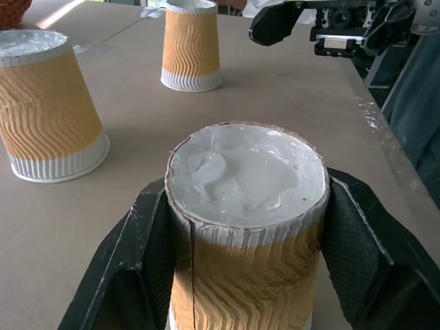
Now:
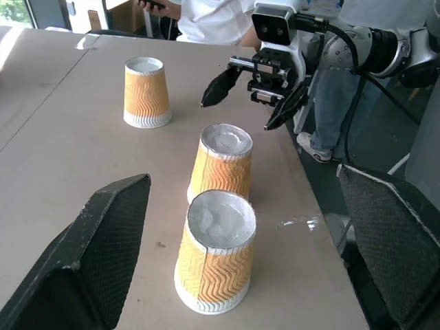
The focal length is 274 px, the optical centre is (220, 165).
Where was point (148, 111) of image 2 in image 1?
[190, 67]
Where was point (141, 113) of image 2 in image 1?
[180, 69]
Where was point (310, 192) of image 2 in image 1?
[425, 198]
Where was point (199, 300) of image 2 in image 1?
out of view
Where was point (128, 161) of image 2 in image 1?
[152, 123]
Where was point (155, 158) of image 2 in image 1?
[188, 124]
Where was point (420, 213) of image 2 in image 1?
on the gripper
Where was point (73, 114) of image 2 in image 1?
[103, 71]
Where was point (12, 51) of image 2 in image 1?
[66, 16]
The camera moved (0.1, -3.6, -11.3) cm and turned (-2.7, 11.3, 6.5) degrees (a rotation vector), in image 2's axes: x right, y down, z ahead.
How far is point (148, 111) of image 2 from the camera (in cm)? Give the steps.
Same point in image 1: (190, 67)
Lens distortion: small
Without the rotation = (190, 67) rotated by (2.7, -11.3, -6.5) degrees = (120, 55)
Disparity in y = 55 - 111 = -56 px
Pixels from centre = 55 - 165 = -110 px
Depth = (focal length * move down - pixels from centre * move ahead) / disparity = (274 * (-3.6) - (-110) * (-11.3)) / (-56) = (-986.4 - 1243) / (-56) = -2229.4 / (-56) = 39.8 cm
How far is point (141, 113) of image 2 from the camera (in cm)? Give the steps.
Same point in image 1: (180, 69)
Lens distortion: small
Without the rotation = (180, 69) rotated by (2.7, -11.3, -6.5) degrees = (109, 57)
Disparity in y = 57 - 113 = -56 px
Pixels from centre = 57 - 165 = -108 px
Depth = (focal length * move down - pixels from centre * move ahead) / disparity = (274 * (-3.6) - (-108) * (-11.3)) / (-56) = (-986.4 - 1220.4) / (-56) = -2206.8 / (-56) = 39.4 cm
